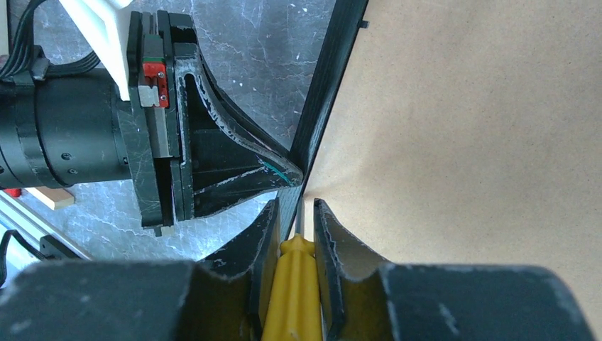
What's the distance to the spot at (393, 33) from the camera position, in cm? ~18.4 centimeters.
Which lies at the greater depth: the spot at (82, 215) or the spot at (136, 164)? The spot at (82, 215).
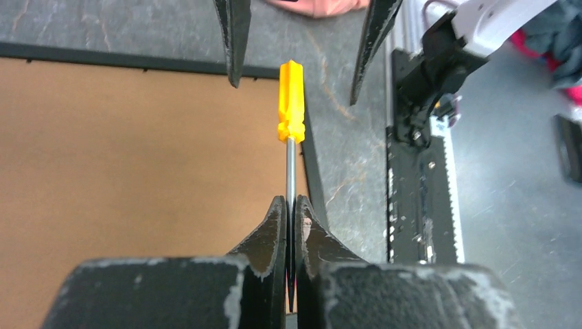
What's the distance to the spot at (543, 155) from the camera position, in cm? ~59.7 centimeters.
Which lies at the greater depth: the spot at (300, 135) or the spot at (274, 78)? The spot at (274, 78).
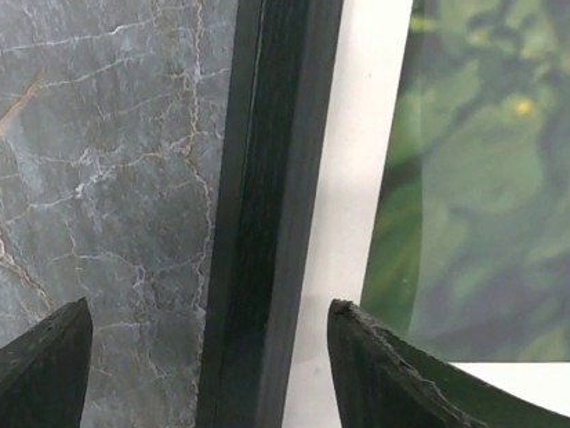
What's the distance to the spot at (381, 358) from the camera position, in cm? ~10.5 centimeters.
